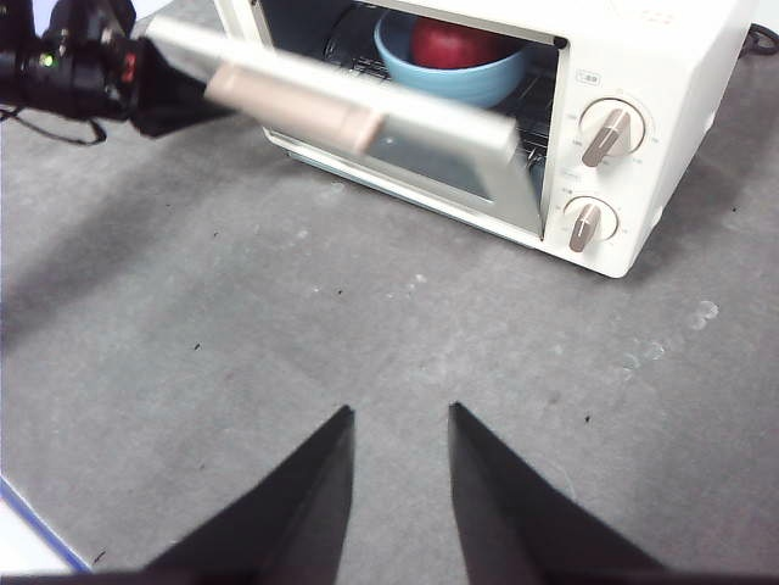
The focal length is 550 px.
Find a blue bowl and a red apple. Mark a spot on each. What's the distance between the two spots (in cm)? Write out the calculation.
Blue bowl: at (454, 76), depth ≈ 37.3 cm
Red apple: at (457, 44), depth ≈ 37.7 cm
Difference across the image ≈ 2.3 cm
Depth difference = 37.7 - 37.3 = 0.4 cm
Total distance = √(difference across the image² + depth difference²) = √(2.3² + 0.4²) = 2.3 cm
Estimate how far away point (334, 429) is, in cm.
10.8
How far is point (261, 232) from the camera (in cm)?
51.0
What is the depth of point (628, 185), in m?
0.336
